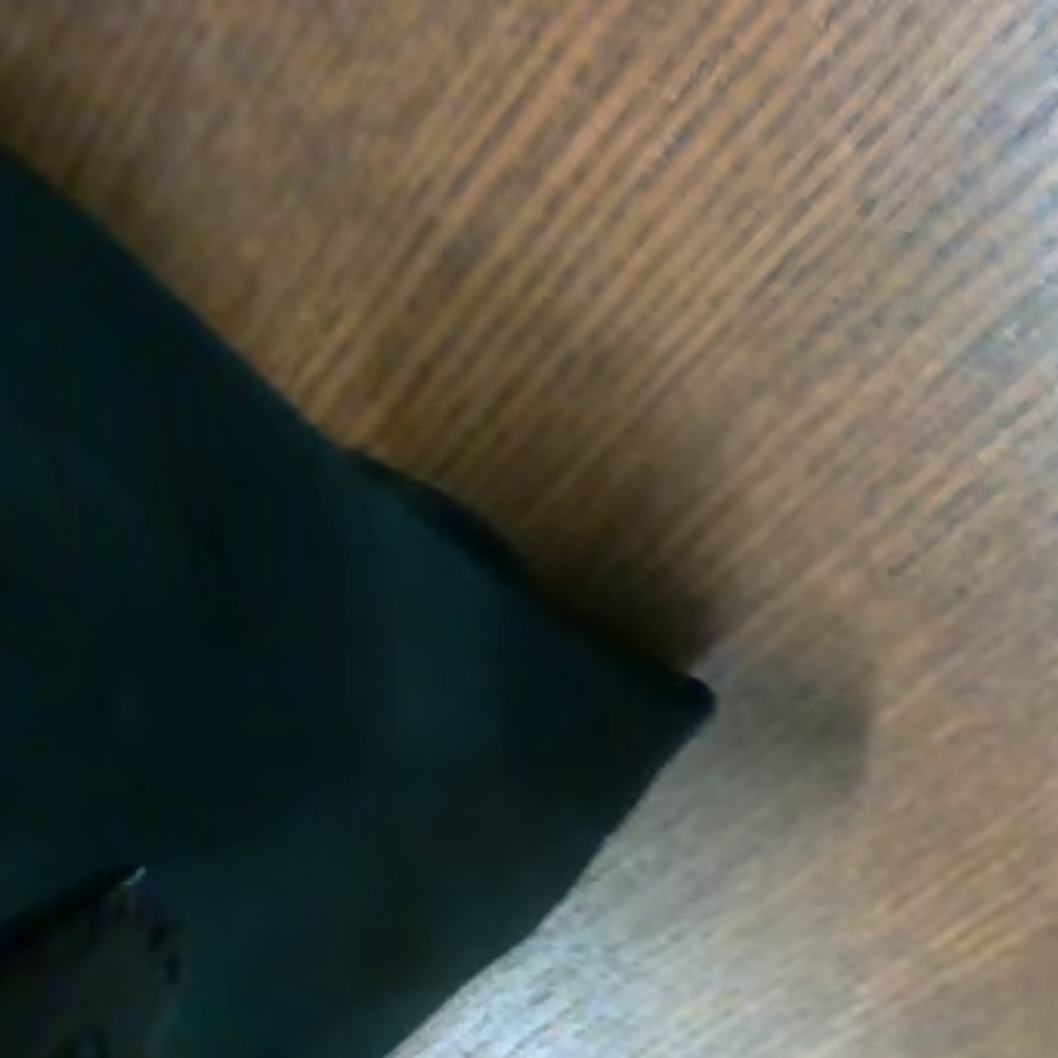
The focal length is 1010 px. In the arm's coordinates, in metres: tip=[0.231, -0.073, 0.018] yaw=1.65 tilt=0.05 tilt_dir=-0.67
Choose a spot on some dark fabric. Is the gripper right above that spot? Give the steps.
Dark fabric: at (72, 635)
Going straight down, the gripper lands at: (640, 743)
Error right in the image ~ -0.067 m
Error up in the image ~ 0.012 m
Image right, in the arm's axes = (cos(yaw), sin(yaw)) = (cos(1.65), sin(1.65)) = (-0.079, 0.997)
Image up, in the arm's axes = (-sin(yaw), cos(yaw)) = (-0.997, -0.079)
Move = error right * image right + error up * image up = -0.067 * (-0.079, 0.997) + 0.012 * (-0.997, -0.079) = (-0.007, -0.068) m
Target = tip + move = (0.231, -0.073) + (-0.007, -0.068) = (0.224, -0.141) m
Length of the move = sqrt((-0.007)**2 + (-0.068)**2) = 0.068 m
Lined up (within 0.02 m)? 0.068 >= 0.02, so no
